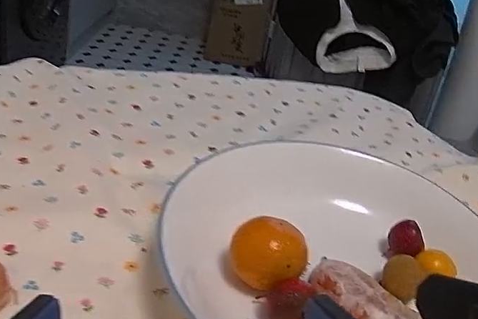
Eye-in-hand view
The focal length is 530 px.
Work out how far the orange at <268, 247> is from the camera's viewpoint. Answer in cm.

25.3 cm

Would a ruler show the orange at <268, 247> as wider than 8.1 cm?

no

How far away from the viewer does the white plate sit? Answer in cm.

32.8 cm

